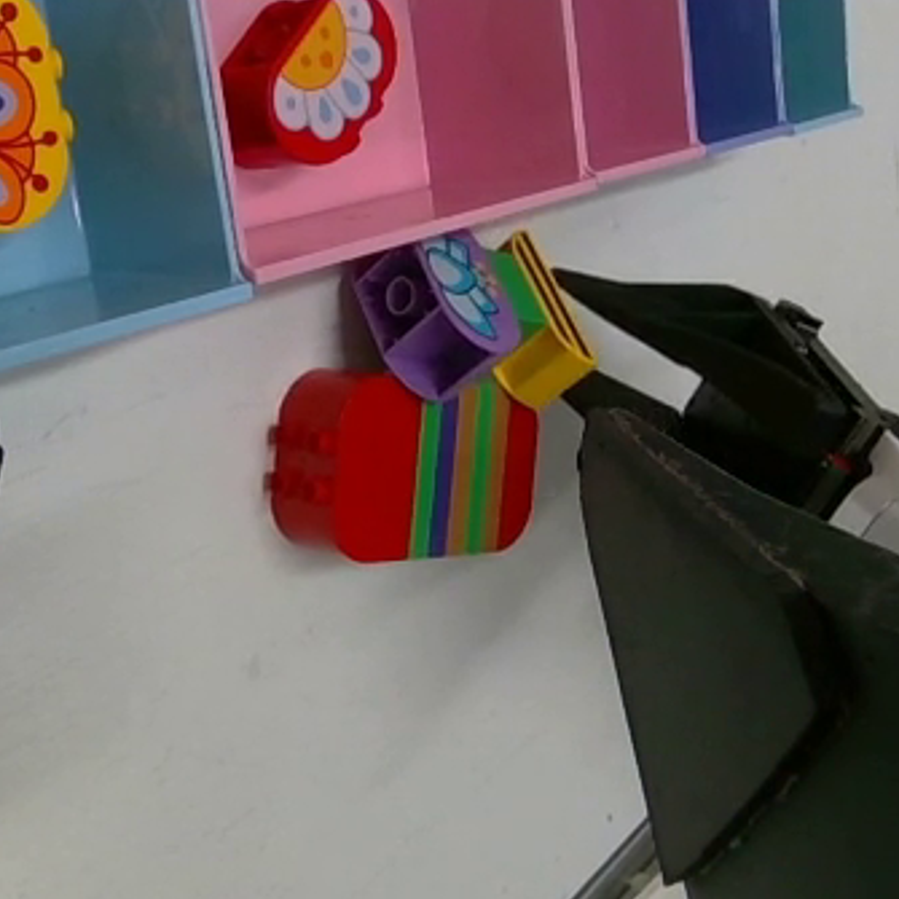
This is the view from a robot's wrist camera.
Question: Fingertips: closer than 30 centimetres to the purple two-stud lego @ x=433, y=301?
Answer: yes

